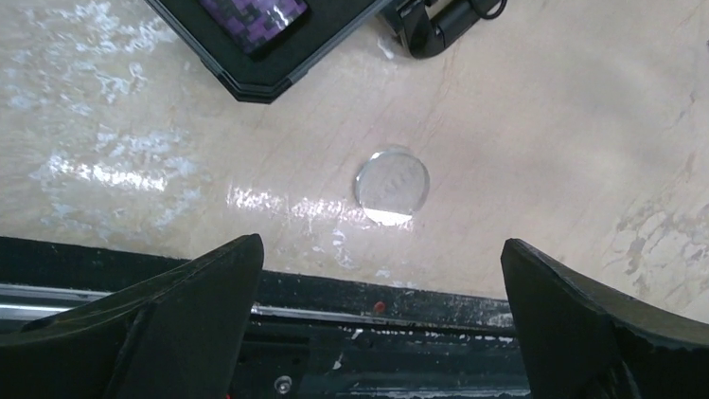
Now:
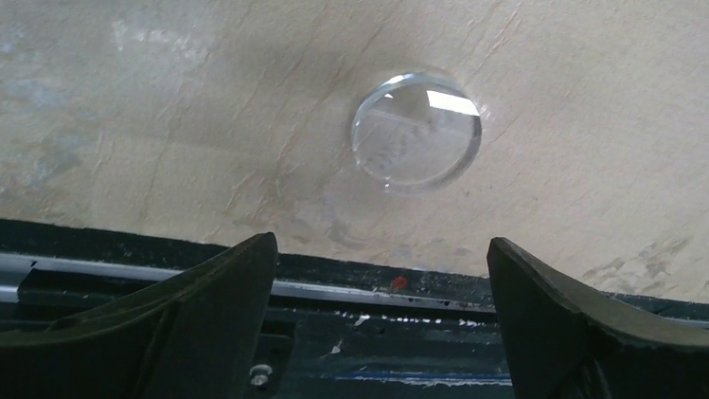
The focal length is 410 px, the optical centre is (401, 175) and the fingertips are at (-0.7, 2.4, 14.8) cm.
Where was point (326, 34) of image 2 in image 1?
[345, 129]
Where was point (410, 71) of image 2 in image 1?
[389, 148]
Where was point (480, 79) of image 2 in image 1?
[426, 151]
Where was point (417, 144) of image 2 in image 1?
[394, 190]
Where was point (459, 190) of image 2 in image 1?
[418, 222]
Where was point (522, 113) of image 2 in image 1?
[450, 171]
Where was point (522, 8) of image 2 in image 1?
[444, 114]
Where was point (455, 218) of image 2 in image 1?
[417, 243]
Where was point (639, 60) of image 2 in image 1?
[507, 138]
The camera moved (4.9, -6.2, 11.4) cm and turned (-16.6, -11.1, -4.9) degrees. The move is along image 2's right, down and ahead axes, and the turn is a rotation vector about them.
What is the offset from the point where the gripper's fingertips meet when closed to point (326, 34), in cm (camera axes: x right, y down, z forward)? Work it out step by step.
Match in image 1: (345, 129)
Lens distortion: small
With the camera's turn undone = (345, 129) rotated by (16.6, 11.1, 4.9) degrees = (434, 0)
Parallax in x = 434 − 326 = 108 px
Pixels from centre = 434 − 401 = 33 px
Depth = (focal length × move right − pixels from centre × move ahead) / parallax = (410 × 4.9 − 33 × 11.4) / 108 = (2009 − 376.2) / 108 = 1632.8 / 108 = 15.1 cm
Right of the camera = (x − centre x) × depth / focal length = (326 − 401) × 15.1 / 410 = -2.8 cm
Down from the camera = (y − centre y) × depth / focal length = (34 − 175) × 15.1 / 410 = -5.2 cm
Offset = (right, down, depth) − fingertips = (-2.8, -5.2, 15.1) − (-0.7, 2.4, 14.8) = (-2.1, -7.6, 0.3) cm
Would closing now pinch that exact spot? no
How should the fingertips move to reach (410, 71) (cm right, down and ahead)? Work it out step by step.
Match in image 1: (389, 148)
Lens distortion: small
With the camera's turn undone = (389, 148) rotated by (16.6, 11.1, 4.9) degrees = (479, 24)
Parallax in x = 479 − 410 = 69 px
Pixels from centre = 479 − 401 = 78 px
Depth = (focal length × move right − pixels from centre × move ahead) / parallax = (410 × 4.9 − 78 × 11.4) / 69 = (2009 − 889.2) / 69 = 1119.8 / 69 = 16.2 cm
Right of the camera = (x − centre x) × depth / focal length = (410 − 401) × 16.2 / 410 = 0.4 cm
Down from the camera = (y − centre y) × depth / focal length = (71 − 175) × 16.2 / 410 = -4.1 cm
Offset = (right, down, depth) − fingertips = (0.4, -4.1, 16.2) − (-0.7, 2.4, 14.8) = (1.1, -6.5, 1.4) cm
Would closing now pinch that exact spot? no
